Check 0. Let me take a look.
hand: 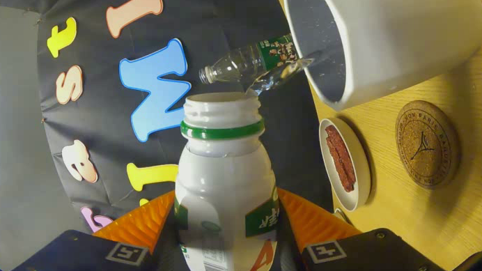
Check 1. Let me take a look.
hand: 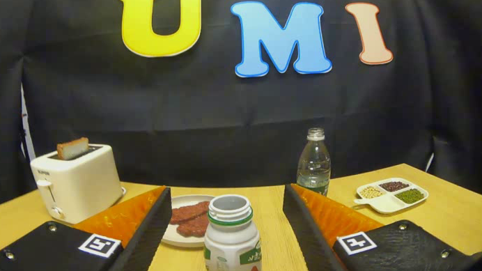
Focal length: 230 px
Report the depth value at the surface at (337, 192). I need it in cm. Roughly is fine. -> 54 centimeters
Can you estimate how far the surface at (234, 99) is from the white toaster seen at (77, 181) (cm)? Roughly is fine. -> 54 centimeters
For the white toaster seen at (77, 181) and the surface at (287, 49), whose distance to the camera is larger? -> the surface at (287, 49)
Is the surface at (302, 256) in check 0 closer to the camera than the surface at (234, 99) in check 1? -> yes
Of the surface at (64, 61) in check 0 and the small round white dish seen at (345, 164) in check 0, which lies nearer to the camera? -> the small round white dish seen at (345, 164) in check 0
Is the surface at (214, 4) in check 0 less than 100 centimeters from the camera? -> yes
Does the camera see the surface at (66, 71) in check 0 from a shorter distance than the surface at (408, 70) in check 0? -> no
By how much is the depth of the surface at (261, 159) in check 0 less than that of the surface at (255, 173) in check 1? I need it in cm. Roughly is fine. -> 67 centimeters
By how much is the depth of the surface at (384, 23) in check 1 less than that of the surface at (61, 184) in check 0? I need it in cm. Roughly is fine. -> 25 centimeters
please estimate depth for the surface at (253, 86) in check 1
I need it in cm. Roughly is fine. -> 73 centimeters
